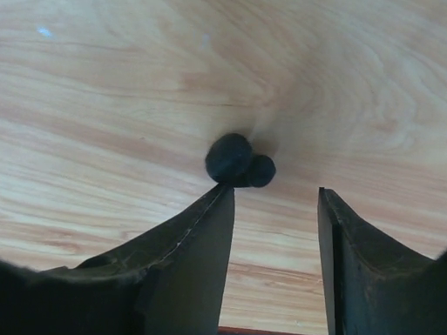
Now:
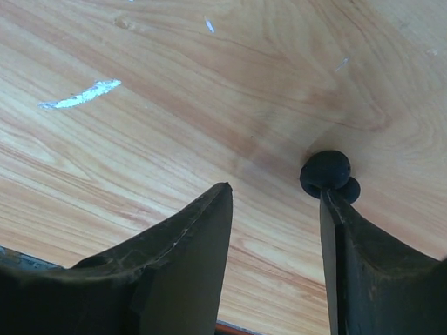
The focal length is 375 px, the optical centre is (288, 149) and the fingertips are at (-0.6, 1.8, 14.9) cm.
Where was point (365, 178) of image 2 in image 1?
[276, 155]
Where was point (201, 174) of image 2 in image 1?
[108, 186]
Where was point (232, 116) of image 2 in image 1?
[112, 121]
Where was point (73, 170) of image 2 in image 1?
out of view
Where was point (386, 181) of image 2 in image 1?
[299, 154]
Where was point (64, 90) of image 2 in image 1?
out of view
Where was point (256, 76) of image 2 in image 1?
[118, 74]
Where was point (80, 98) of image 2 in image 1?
out of view
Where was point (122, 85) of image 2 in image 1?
out of view
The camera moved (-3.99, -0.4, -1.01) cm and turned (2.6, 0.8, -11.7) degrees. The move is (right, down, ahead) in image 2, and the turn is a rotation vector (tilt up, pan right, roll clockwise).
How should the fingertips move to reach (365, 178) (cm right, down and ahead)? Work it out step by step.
In image 1: (276, 155)
Lens distortion: small
With the camera's turn undone = (276, 155) rotated by (-2.6, -0.8, 11.7) degrees = (268, 169)
Shift in x = 268 - 365 = -97 px
Pixels from centre = 268 - 288 = -20 px
Depth = (focal length * move right - pixels from centre * move ahead) / shift = (375 * (-3.99) - (-20) * (-1.01)) / (-97) = (-1496.25 - 20.2) / (-97) = -1516.45 / (-97) = 15.6 cm
Right of the camera = (x - centre x) * depth / focal length = (365 - 288) * 15.6 / 375 = 3.2 cm
Down from the camera = (y - centre y) * depth / focal length = (178 - 149) * 15.6 / 375 = 1.2 cm
From the fingertips = (right, down, depth) - fingertips = (3.2, 1.2, 15.6) - (-0.6, 1.8, 14.9) = (3.8, -0.6, 0.7) cm
Between the fingers? maybe
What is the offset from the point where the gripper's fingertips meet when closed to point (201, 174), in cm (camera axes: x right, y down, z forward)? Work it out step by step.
In image 1: (108, 186)
Lens distortion: small
With the camera's turn undone = (108, 186) rotated by (-2.6, -0.8, 11.7) degrees = (95, 165)
Shift in x = 95 - 201 = -106 px
Pixels from centre = 95 - 288 = -193 px
Depth = (focal length * move right - pixels from centre * move ahead) / shift = (375 * (-3.99) - (-193) * (-1.01)) / (-106) = (-1496.25 - 194.93) / (-106) = -1691.18 / (-106) = 16.0 cm
Right of the camera = (x - centre x) * depth / focal length = (201 - 288) * 16.0 / 375 = -3.7 cm
Down from the camera = (y - centre y) * depth / focal length = (174 - 149) * 16.0 / 375 = 1.1 cm
From the fingertips = (right, down, depth) - fingertips = (-3.7, 1.1, 16.0) - (-0.6, 1.8, 14.9) = (-3.1, -0.7, 1.1) cm
Between the fingers? maybe
